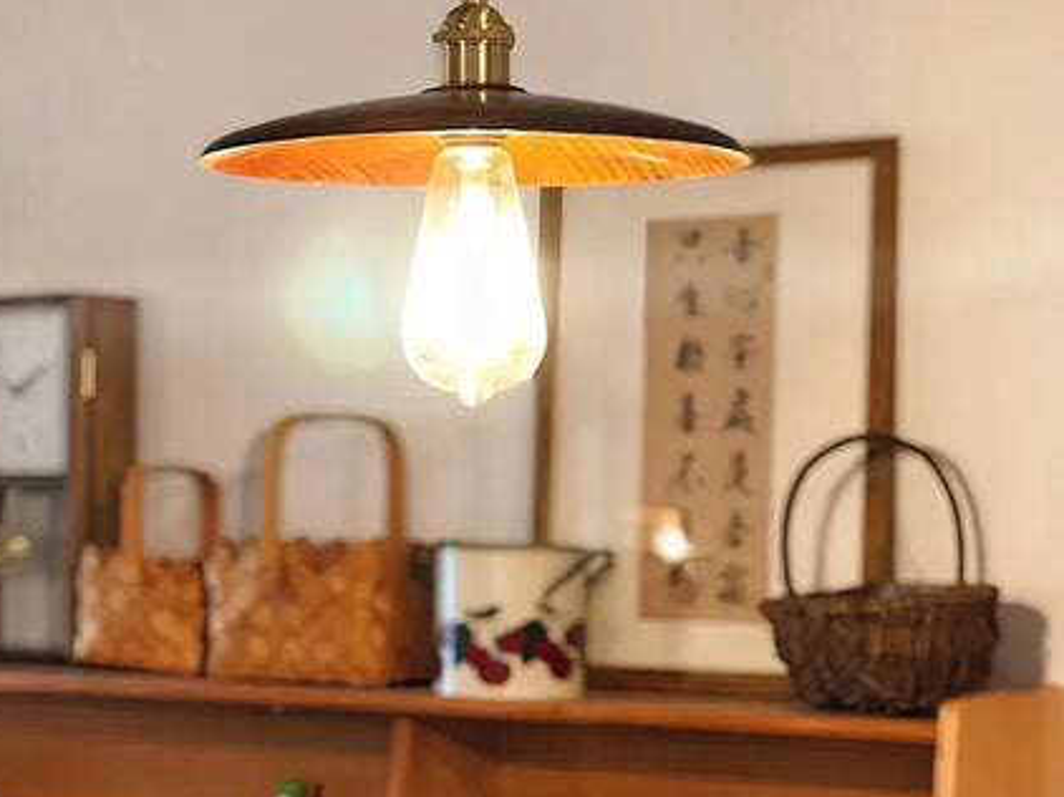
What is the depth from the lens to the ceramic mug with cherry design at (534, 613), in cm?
238.5
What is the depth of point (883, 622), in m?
2.199
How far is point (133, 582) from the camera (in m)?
2.625
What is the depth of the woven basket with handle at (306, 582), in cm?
252.3
